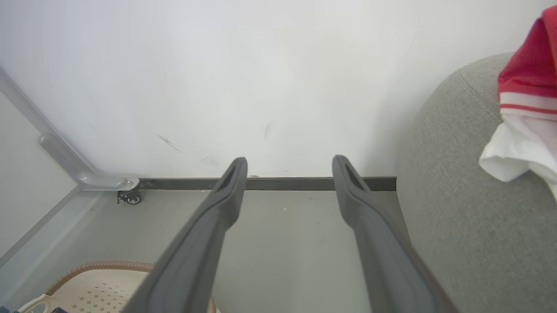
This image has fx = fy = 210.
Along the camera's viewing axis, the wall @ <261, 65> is 35.4 centimeters out.
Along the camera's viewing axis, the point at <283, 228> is 47.1 centimeters out.
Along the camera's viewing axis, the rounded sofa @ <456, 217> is 18.7 centimeters out.
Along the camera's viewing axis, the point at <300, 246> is 43.5 centimeters out.
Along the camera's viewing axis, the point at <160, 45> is 35.9 centimeters out.
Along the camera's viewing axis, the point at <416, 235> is 26.9 centimeters out.
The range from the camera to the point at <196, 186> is 60.5 centimeters.
